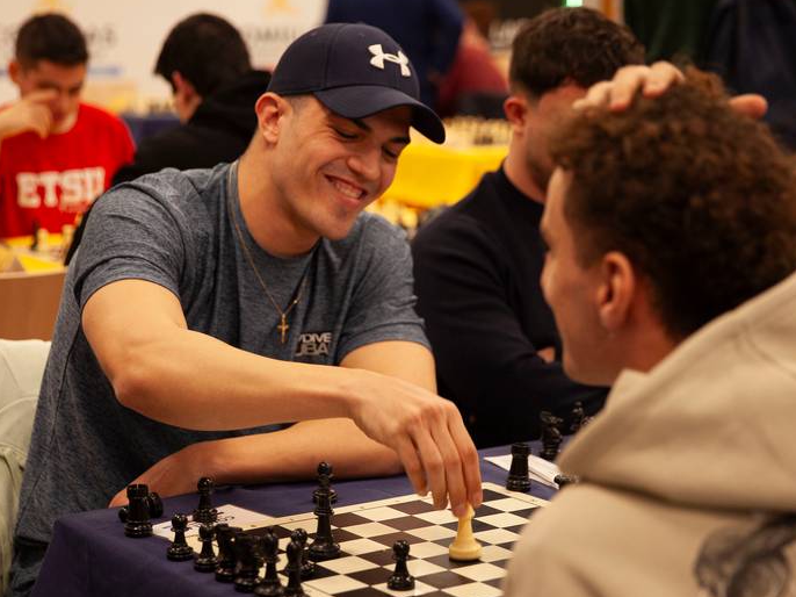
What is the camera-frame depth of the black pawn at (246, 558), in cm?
171.9
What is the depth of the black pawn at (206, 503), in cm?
200.4
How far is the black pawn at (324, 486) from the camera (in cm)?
205.3
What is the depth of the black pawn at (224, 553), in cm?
175.8
